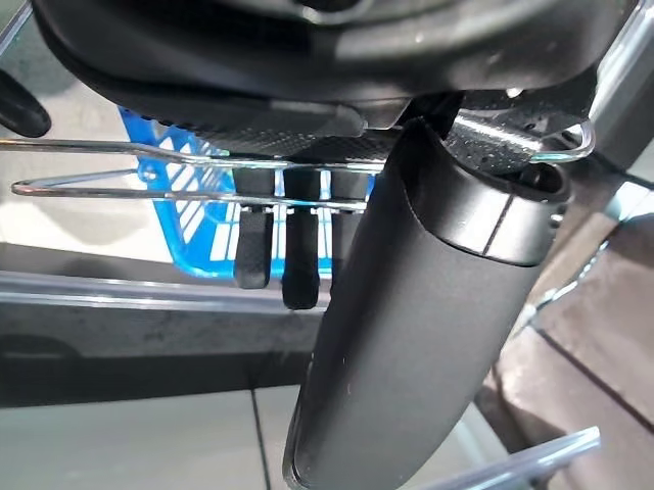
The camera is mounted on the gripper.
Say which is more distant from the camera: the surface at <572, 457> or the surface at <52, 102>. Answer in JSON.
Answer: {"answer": "surface at <572, 457>"}
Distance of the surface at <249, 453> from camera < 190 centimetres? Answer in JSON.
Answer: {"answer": true}
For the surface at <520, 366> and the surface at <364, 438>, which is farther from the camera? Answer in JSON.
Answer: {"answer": "surface at <520, 366>"}
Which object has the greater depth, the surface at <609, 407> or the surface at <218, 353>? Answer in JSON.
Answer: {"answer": "surface at <609, 407>"}
